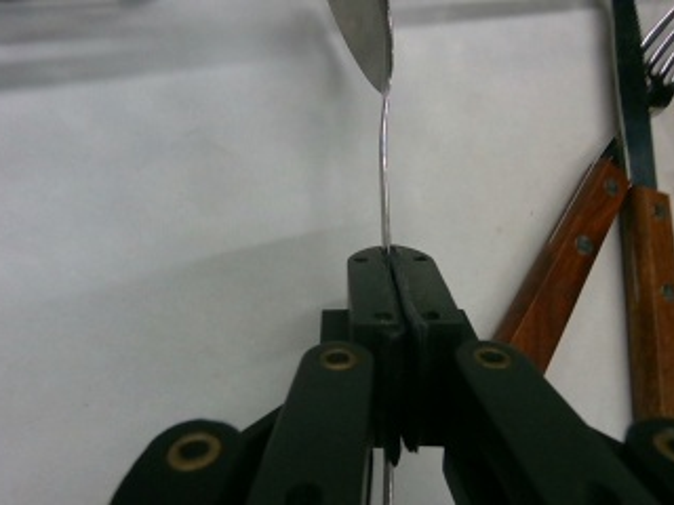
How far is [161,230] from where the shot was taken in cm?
11.3

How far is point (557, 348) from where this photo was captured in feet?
0.439

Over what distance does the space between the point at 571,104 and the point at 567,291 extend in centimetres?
7.9

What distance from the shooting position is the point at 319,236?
0.124m

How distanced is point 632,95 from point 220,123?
148 millimetres

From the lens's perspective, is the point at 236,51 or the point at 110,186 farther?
the point at 236,51

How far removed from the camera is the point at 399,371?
77mm

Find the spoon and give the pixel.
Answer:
[384, 158]

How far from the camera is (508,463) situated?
0.172ft

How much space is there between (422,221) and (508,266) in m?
0.030

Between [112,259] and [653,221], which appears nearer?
[112,259]

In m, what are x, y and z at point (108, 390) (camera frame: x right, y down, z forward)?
(-0.050, 0.030, 0.100)

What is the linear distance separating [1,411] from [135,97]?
79 mm

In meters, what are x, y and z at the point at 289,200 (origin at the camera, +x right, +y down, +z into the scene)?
(-0.013, -0.014, 0.124)

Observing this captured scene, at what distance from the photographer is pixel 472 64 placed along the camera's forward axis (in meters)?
0.158

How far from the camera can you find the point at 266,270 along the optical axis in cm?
11.7

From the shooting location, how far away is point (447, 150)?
0.473 ft
